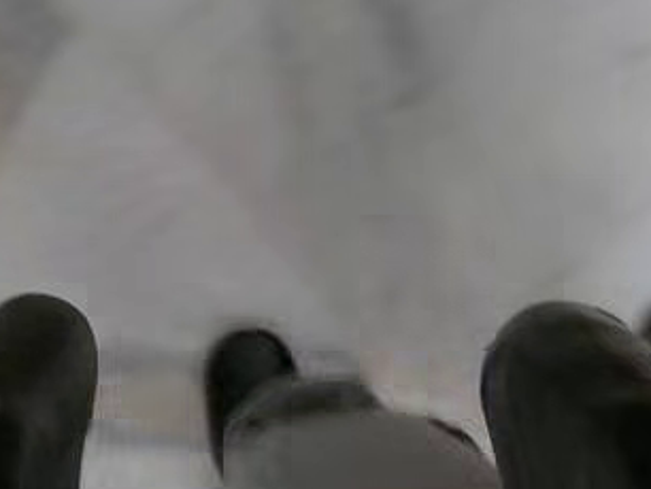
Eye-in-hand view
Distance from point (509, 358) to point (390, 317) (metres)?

0.532 metres or so.

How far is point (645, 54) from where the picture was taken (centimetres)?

I'd say 64.5 centimetres.

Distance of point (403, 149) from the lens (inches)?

It's 24.8 inches away.

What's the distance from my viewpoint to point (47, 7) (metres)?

Around 0.606 metres.

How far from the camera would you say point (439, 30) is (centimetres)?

Approximately 63.2 centimetres.

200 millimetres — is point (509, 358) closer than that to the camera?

yes

